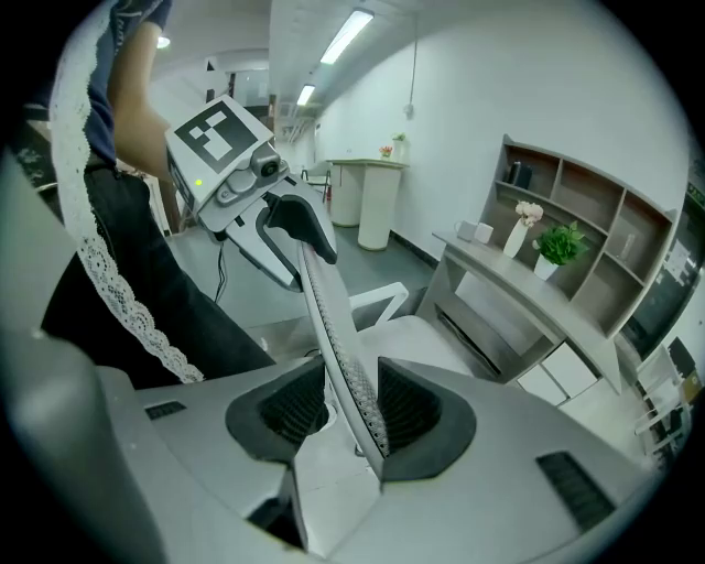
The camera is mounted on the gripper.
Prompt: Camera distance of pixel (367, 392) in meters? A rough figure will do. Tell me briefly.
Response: Approximately 0.10 meters.

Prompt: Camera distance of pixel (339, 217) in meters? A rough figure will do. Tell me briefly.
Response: Approximately 1.89 meters.

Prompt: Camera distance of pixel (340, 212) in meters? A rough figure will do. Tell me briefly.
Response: Approximately 1.85 meters.

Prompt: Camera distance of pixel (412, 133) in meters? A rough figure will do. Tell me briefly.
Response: Approximately 1.15 meters.

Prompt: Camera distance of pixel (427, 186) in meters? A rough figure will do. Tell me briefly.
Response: Approximately 1.20 meters.

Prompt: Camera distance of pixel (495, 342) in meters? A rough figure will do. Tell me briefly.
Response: Approximately 0.74 meters.

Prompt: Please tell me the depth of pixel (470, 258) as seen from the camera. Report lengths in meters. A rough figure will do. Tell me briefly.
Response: Close to 0.60 meters.

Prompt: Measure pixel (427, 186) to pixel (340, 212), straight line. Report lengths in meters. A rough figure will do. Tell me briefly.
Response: ~1.00 meters

